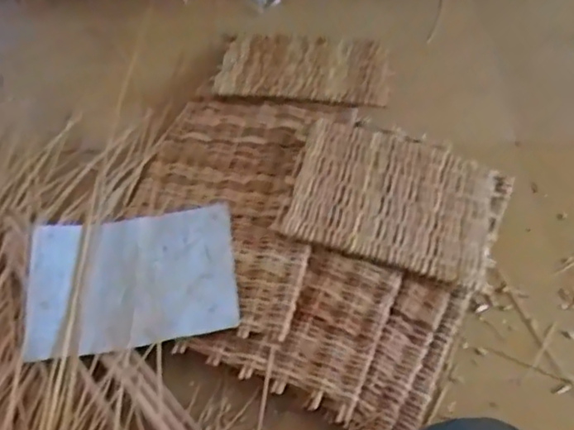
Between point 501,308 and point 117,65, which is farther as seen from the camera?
point 117,65

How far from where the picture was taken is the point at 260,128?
1.074 metres

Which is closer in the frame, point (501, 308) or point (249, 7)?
point (501, 308)

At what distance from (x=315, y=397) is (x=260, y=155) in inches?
16.80

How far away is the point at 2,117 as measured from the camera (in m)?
1.136

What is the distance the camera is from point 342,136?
1021 millimetres

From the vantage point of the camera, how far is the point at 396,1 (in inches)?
53.48

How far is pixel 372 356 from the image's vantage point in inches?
33.33

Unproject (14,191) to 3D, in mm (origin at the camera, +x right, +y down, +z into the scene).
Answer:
(-479, -41, 1045)

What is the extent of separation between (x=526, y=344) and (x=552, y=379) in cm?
6.0

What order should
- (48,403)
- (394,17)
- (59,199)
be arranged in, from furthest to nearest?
(394,17) > (59,199) > (48,403)

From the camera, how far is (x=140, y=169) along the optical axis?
1063 millimetres

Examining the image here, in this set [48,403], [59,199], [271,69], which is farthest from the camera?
[271,69]

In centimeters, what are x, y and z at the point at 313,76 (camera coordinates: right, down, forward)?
(5.1, -26.4, 113.4)

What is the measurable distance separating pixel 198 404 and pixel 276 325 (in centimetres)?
16.3

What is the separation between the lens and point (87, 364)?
846mm

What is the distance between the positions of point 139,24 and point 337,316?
791 mm

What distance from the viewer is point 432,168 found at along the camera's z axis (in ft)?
3.269

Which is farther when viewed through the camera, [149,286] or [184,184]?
[184,184]

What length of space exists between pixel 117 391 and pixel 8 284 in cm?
25.1

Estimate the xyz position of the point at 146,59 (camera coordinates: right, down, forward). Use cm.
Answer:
(-29.2, -32.3, 123.7)

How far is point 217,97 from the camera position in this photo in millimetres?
1105

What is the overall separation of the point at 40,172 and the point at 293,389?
59.8 centimetres
